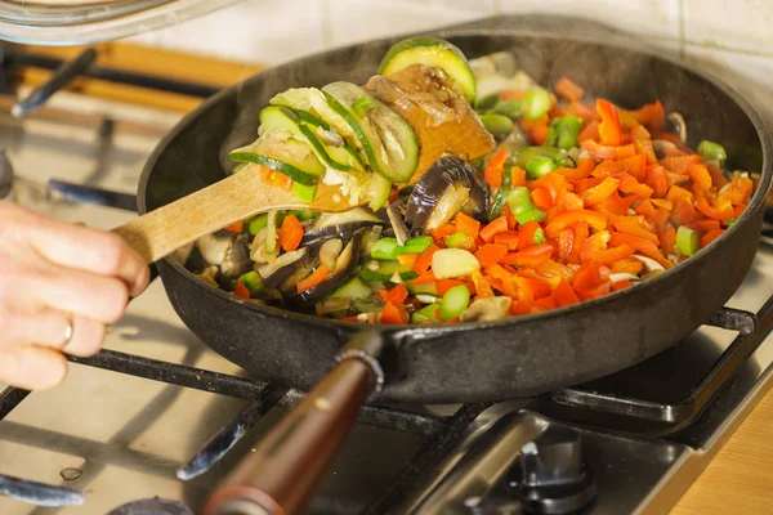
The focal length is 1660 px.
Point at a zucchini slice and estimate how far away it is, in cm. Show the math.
Position in the image: (376, 130)
Opposite edges: (335, 83), (412, 174)
Span in the image = sqrt((412 - 335)^2 + (174 - 83)^2) = 119 px
True span: about 5.3 cm
Depth = focal length * true span / span in the image = 1660 * 5.3 / 119 = 73.9 cm
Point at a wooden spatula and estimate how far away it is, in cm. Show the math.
Position in the image: (273, 197)
Opposite edges: (124, 238), (485, 130)
Span in the image = sqrt((485 - 124)^2 + (238 - 130)^2) = 377 px
True span: about 15.9 cm
Depth = focal length * true span / span in the image = 1660 * 15.9 / 377 = 70.0 cm
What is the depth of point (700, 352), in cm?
71.9
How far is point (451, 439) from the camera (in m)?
0.656
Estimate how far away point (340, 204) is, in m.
0.731
